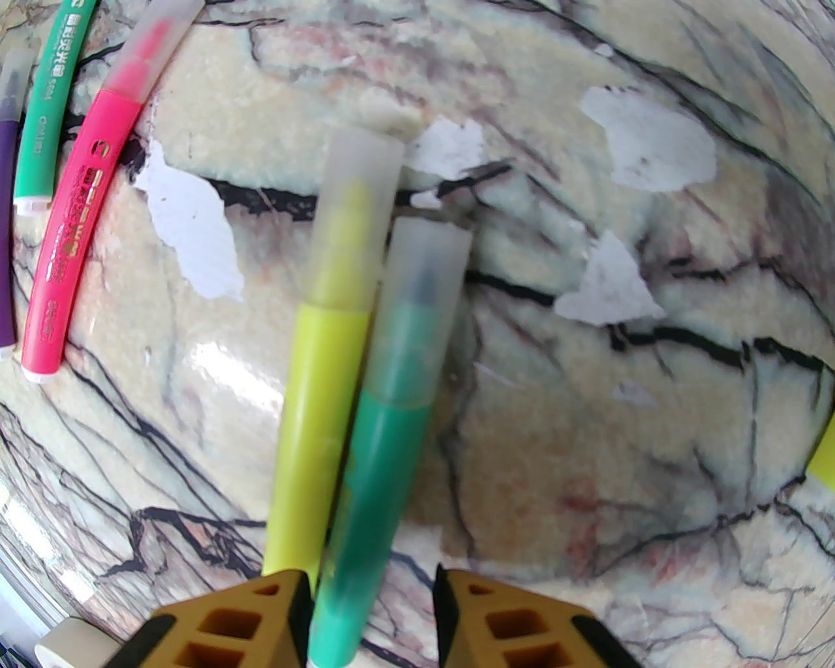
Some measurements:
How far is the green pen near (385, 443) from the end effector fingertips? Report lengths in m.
0.028 m
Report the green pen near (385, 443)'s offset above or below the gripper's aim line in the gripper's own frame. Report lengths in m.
up by 0.026 m
